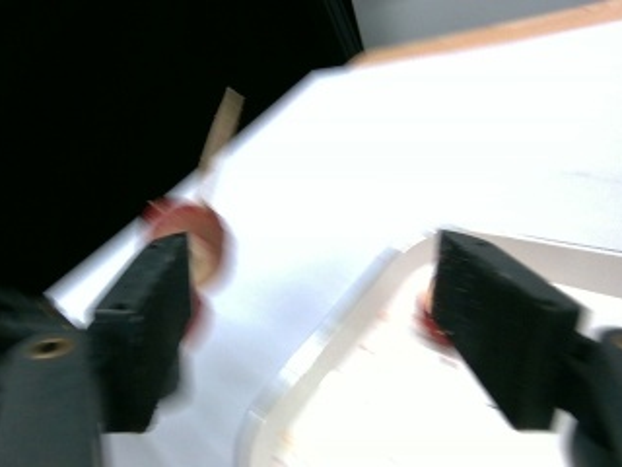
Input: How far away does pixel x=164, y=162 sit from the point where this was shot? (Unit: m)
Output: approx. 1.277 metres
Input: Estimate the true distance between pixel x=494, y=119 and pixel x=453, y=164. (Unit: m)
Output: approx. 0.050 metres
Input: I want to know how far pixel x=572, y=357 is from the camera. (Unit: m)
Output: approx. 0.069 metres
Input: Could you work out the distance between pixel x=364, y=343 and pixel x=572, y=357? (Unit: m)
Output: approx. 0.136 metres
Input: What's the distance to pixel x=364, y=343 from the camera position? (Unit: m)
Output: approx. 0.200 metres
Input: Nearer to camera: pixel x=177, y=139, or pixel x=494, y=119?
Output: pixel x=494, y=119
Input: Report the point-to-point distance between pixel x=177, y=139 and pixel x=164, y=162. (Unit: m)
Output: approx. 0.086 metres
